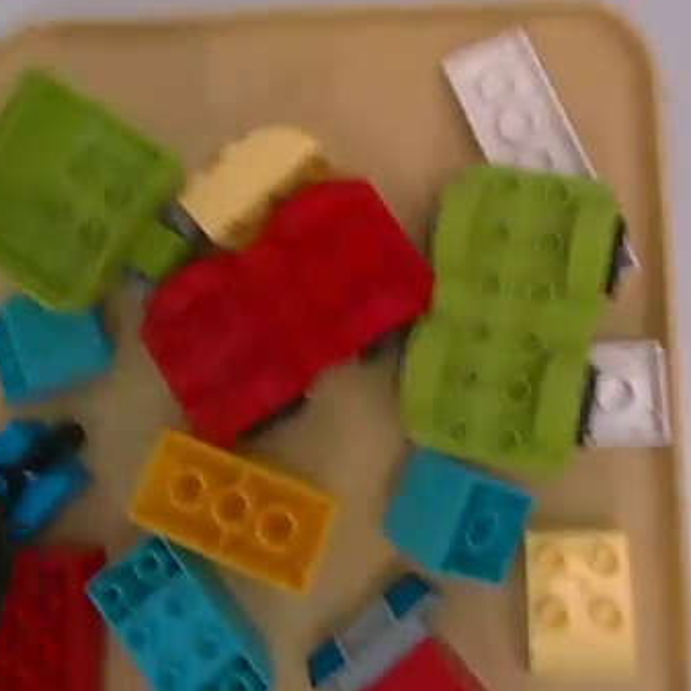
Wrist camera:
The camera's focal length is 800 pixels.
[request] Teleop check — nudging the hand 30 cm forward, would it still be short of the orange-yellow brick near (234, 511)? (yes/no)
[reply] no
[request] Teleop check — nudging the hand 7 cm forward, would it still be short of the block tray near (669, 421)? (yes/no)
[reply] yes
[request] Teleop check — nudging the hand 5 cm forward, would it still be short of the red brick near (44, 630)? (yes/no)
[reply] yes
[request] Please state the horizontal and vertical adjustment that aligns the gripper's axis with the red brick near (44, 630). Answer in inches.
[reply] 4.5 in left, then 6.3 in down
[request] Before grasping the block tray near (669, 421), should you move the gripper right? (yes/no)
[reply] yes
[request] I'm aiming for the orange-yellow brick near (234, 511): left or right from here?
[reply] left
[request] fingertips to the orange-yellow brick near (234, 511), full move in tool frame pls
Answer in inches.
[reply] 2.0 in left, then 4.8 in down, then 5.0 in forward
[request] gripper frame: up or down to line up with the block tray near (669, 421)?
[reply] down
